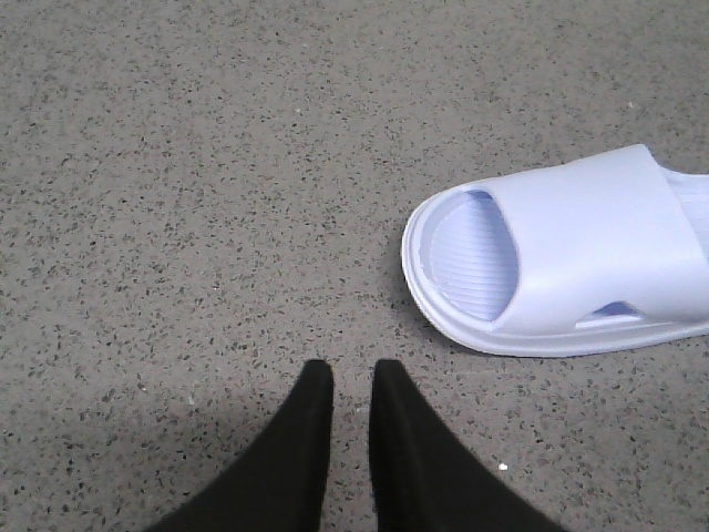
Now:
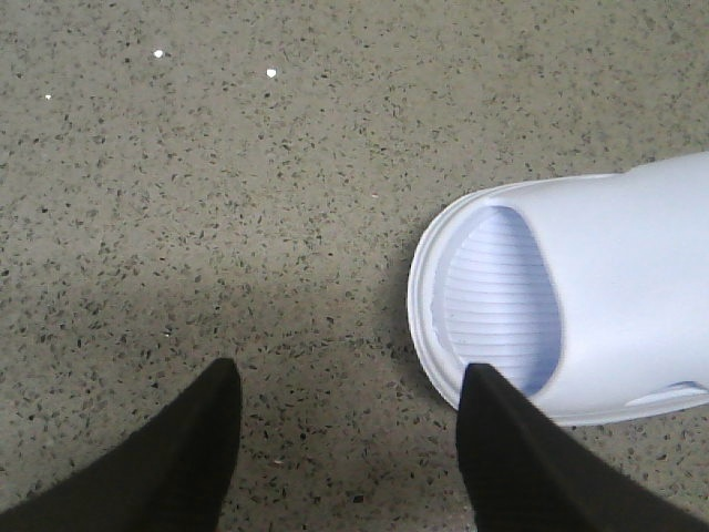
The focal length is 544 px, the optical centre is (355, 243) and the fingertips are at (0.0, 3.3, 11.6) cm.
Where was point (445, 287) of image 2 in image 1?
[431, 244]
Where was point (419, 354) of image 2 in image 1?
[411, 287]
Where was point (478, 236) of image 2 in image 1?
[457, 214]
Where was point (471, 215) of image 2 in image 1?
[451, 196]
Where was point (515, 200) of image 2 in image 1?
[485, 184]
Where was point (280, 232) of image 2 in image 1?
[303, 218]
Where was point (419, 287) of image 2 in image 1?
[410, 242]
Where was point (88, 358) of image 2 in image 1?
[154, 303]
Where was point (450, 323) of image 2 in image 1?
[435, 269]
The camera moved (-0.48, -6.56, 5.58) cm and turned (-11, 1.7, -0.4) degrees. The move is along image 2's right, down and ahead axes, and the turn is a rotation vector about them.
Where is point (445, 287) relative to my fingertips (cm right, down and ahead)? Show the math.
Match in image 1: (431, 244)
Lens distortion: small
With the camera's turn undone = (431, 244) rotated by (11, -1.7, 0.4) degrees = (416, 139)
Shift in y = 139 - 287 = -148 px
Pixels from centre = 139 - 243 = -104 px
Depth = (focal length * move down - pixels from centre * move ahead) / shift = (544 * (-6.56) - (-104) * 5.58) / (-148) = (-3568.64 - (-580.32)) / (-148) = -2988.32 / (-148) = 20.2 cm
Right of the camera = (x - centre x) * depth / focal length = (445 - 355) * 20.2 / 544 = 3.3 cm
Down from the camera = (y - centre y) * depth / focal length = (287 - 243) * 20.2 / 544 = 1.6 cm
From the fingertips = (right, down, depth) - fingertips = (3.3, 1.6, 20.2) - (0.0, 3.3, 11.6) = (3.3, -1.7, 8.6) cm
If I closed now, would that point be between the fingertips? no
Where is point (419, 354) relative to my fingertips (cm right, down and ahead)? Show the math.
Match in image 1: (411, 287)
Lens distortion: small
With the camera's turn undone = (411, 287) rotated by (11, -1.7, 0.4) degrees = (395, 183)
Shift in y = 183 - 354 = -171 px
Pixels from centre = 183 - 243 = -60 px
Depth = (focal length * move down - pixels from centre * move ahead) / shift = (544 * (-6.56) - (-60) * 5.58) / (-171) = (-3568.64 - (-334.8)) / (-171) = -3233.84 / (-171) = 18.9 cm
Right of the camera = (x - centre x) * depth / focal length = (419 - 355) * 18.9 / 544 = 2.2 cm
Down from the camera = (y - centre y) * depth / focal length = (354 - 243) * 18.9 / 544 = 3.9 cm
From the fingertips = (right, down, depth) - fingertips = (2.2, 3.9, 18.9) - (0.0, 3.3, 11.6) = (2.2, 0.6, 7.3) cm
If I closed now, would that point be between the fingertips? no
